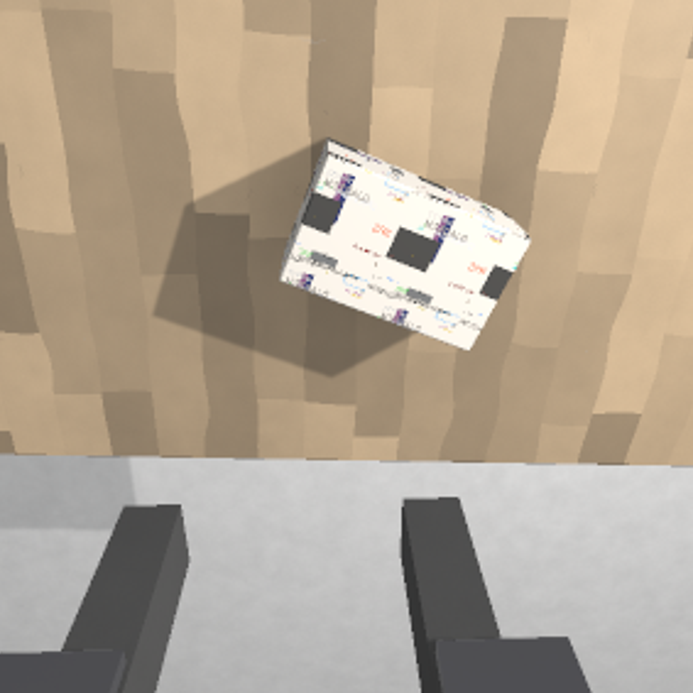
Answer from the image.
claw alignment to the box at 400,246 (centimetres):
4.8 right, then 1.4 up
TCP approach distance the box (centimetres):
19.9
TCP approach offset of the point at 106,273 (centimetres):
25.4
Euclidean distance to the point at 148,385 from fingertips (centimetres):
29.7
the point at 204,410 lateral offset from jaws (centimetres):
7.7 left
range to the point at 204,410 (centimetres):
43.7
